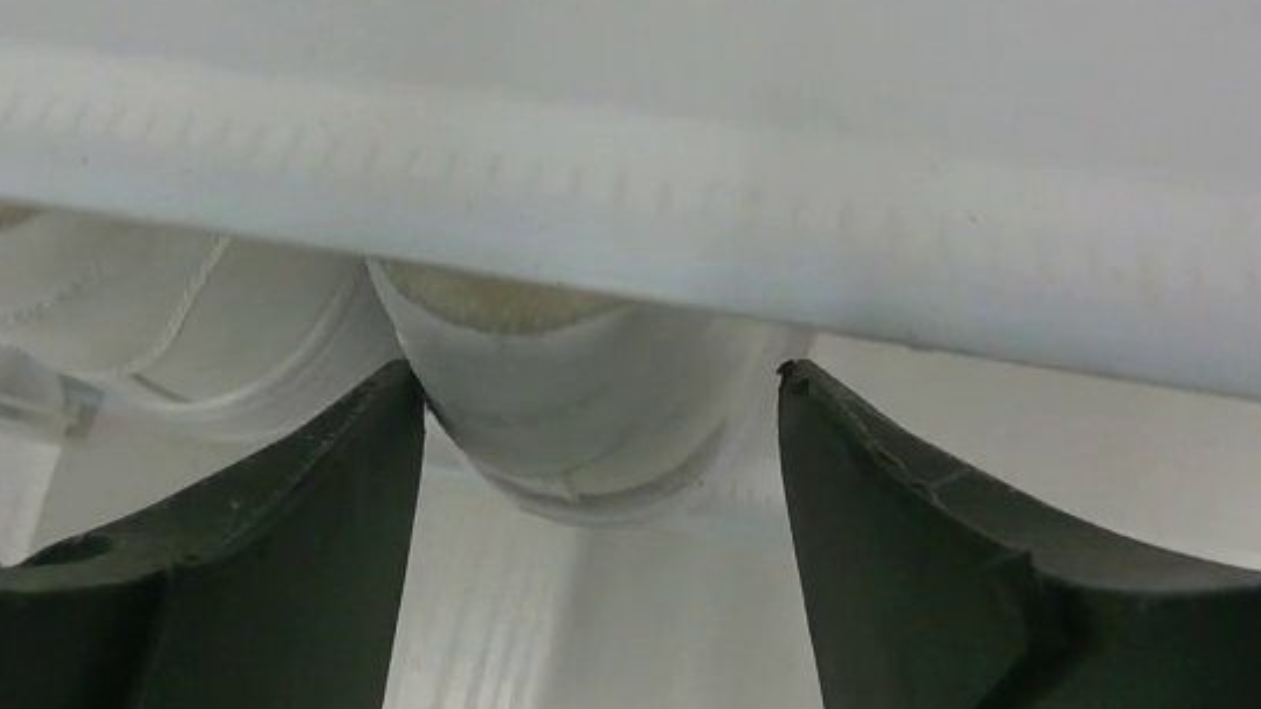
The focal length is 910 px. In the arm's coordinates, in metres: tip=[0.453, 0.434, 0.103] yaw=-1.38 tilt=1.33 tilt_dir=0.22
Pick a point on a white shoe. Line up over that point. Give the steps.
White shoe: at (523, 348)
Where the gripper would land: (601, 371)
Offset right in the picture ≈ -0.003 m
Offset up in the picture ≈ -0.014 m (as if seen from straight overhead; perspective puts the point's pixel above the landing spot)
Picture right, in the arm's axes = (cos(yaw), sin(yaw)) = (cos(-1.38), sin(-1.38)) = (0.190, -0.982)
Picture up, in the arm's axes = (-sin(yaw), cos(yaw)) = (0.982, 0.190)
Move = offset right * picture right + offset up * picture up = -0.003 * (0.190, -0.982) + (-0.014) * (0.982, 0.190) = (-0.014, 0.000) m
Goal = tip + move = (0.453, 0.434) + (-0.014, 0.000) = (0.439, 0.434) m
Length of the move = sqrt((-0.014)^2 + 0.000^2) = 0.014 m
Already lined up (within 0.02 m)? 0.014 < 0.02, so yes
